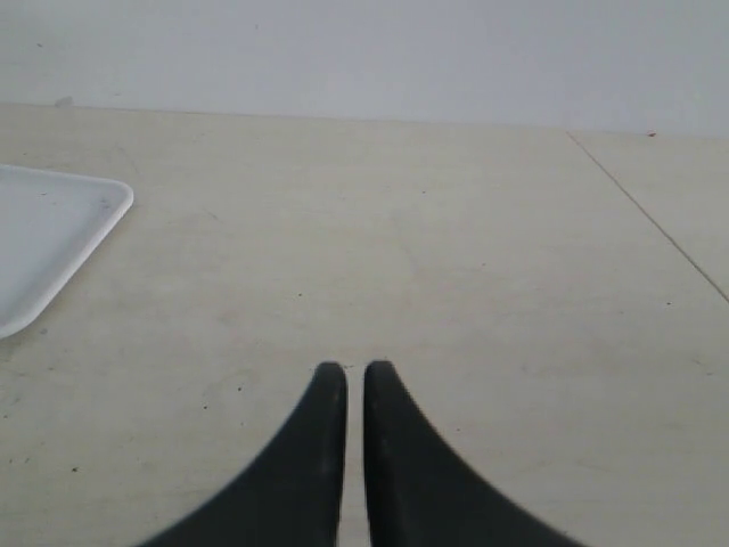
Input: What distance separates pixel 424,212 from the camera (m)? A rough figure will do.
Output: 0.51 metres.
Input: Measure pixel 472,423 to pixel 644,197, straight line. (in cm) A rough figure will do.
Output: 36 centimetres.
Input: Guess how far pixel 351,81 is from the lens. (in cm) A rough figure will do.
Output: 64 centimetres.
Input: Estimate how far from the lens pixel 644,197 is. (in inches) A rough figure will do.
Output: 22 inches.
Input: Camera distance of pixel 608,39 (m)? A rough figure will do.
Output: 0.62 metres.
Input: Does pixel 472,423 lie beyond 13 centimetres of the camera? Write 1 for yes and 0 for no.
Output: 1
